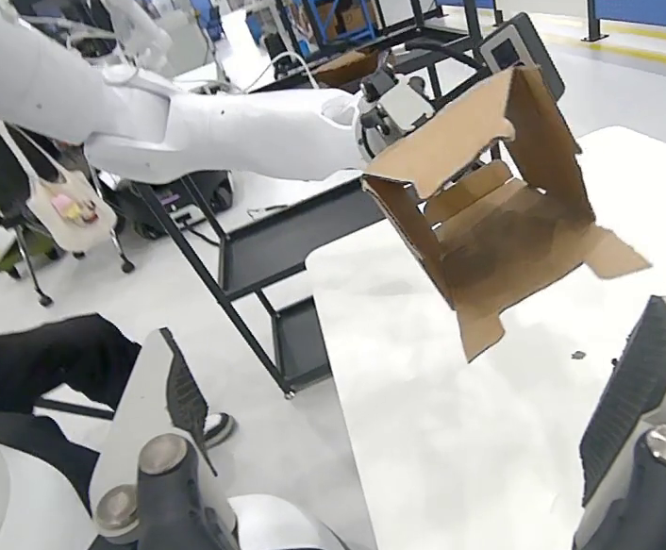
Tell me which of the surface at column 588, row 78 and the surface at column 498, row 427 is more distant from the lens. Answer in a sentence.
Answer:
Of the surface at column 588, row 78 and the surface at column 498, row 427, the one sitting further away is the surface at column 588, row 78.
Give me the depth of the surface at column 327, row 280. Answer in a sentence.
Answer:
The distance from the camera to the surface at column 327, row 280 comes out to 26.4 inches.
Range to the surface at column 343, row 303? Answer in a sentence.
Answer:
In this image, the depth of the surface at column 343, row 303 is roughly 24.3 inches.
